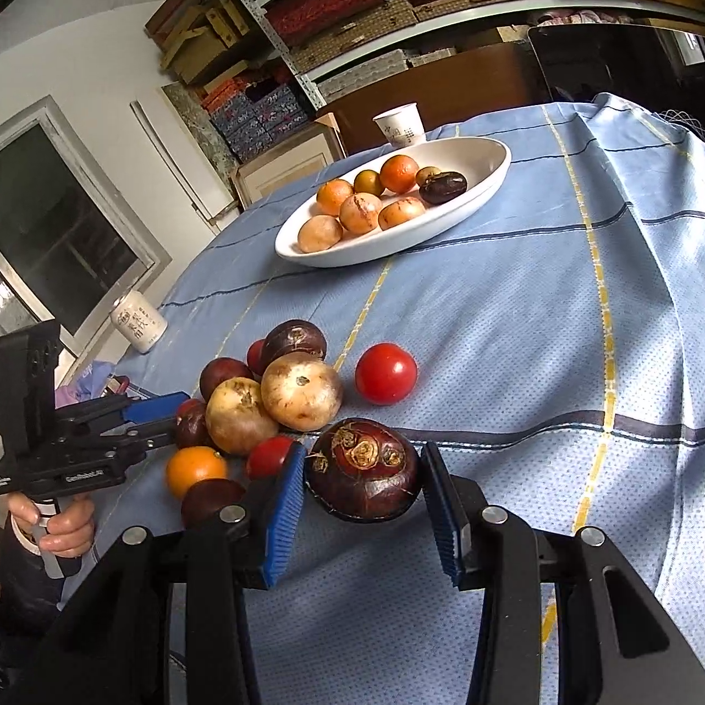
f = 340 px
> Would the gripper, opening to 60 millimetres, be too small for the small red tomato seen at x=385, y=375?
no
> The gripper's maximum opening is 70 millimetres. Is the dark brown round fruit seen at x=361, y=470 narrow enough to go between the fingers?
yes
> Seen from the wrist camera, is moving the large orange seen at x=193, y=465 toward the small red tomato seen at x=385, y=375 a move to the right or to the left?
right
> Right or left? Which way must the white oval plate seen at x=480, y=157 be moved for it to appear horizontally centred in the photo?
left
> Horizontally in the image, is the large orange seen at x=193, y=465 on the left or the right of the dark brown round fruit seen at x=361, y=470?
left
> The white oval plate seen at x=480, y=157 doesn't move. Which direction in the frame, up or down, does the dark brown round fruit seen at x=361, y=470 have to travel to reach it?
up
